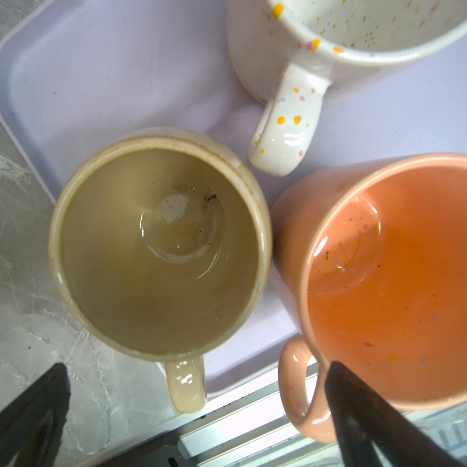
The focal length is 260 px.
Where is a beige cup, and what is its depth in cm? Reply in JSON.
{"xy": [161, 234], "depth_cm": 18.4}
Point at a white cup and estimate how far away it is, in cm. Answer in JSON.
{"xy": [304, 47], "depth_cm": 8.5}
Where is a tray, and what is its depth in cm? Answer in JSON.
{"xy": [99, 69], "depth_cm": 17.4}
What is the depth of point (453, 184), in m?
0.102
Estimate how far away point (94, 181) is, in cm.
10.7
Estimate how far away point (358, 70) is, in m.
0.086
